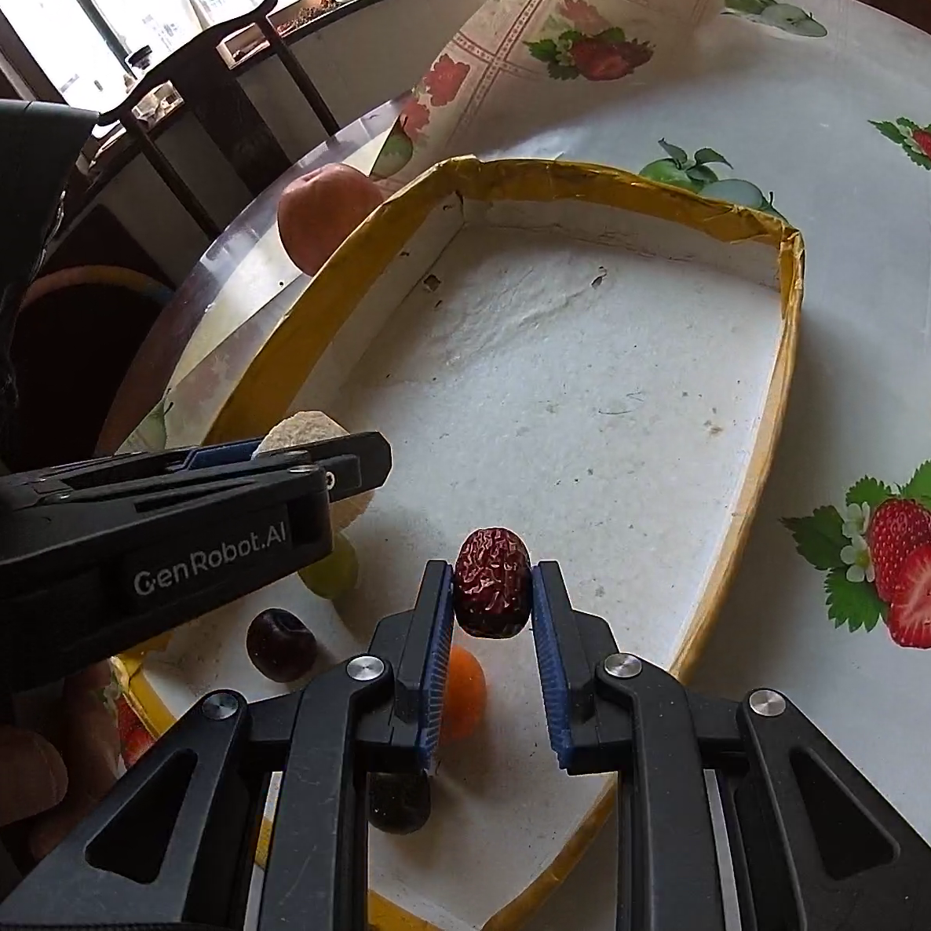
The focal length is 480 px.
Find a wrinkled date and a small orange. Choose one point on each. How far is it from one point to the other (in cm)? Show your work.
Wrinkled date: pixel (491, 567), depth ≈ 11.3 cm
Small orange: pixel (465, 684), depth ≈ 13.0 cm
Offset across the image ≈ 4.1 cm
Depth offset = 13.0 - 11.3 = 1.7 cm
Straight-line distance = √(offset across the image² + depth offset²) = √(4.1² + 1.7²) = 4.4 cm
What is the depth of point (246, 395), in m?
0.188
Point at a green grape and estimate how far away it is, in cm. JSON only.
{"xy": [334, 575], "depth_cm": 16.8}
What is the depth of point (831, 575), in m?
0.133
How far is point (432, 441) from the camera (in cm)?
20.0
